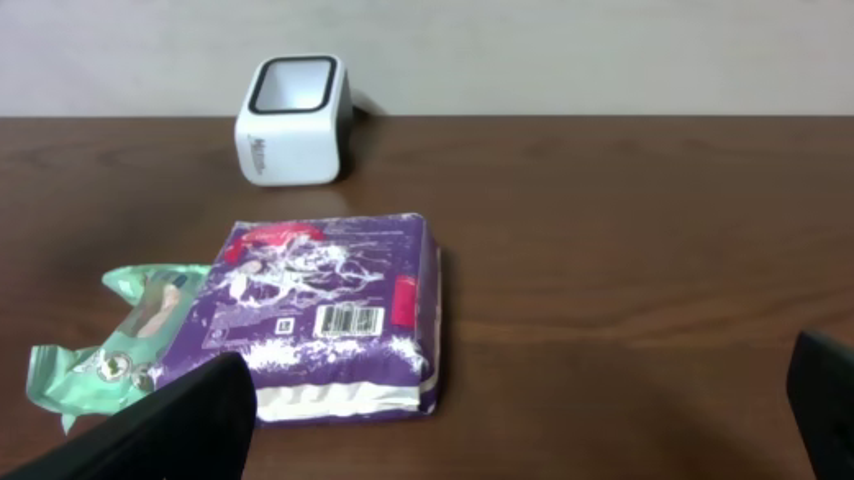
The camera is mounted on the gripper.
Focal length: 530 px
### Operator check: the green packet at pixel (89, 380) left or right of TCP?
Left, that's it.

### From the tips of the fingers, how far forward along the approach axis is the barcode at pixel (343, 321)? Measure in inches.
About 5.3in.

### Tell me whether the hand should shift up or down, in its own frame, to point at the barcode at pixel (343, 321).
Move down.

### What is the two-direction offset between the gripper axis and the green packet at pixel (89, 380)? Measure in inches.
It's 7.8in to the left and 4.3in down.

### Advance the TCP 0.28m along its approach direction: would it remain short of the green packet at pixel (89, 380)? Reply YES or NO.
NO

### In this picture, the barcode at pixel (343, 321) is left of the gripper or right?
left

